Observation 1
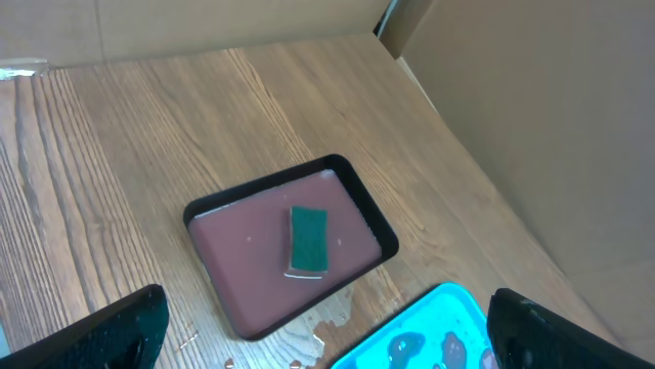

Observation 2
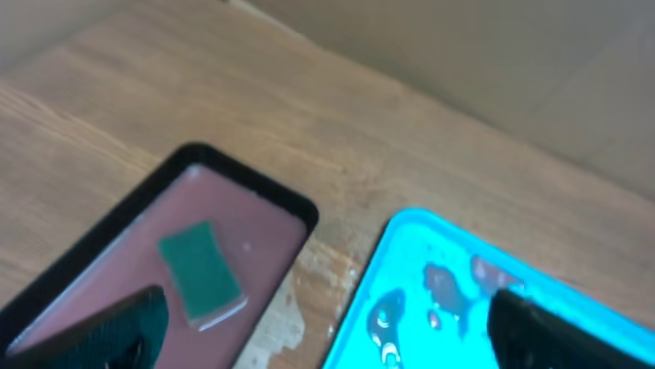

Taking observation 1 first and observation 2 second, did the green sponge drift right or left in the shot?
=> left
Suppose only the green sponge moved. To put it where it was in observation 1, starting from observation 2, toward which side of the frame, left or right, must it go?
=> right
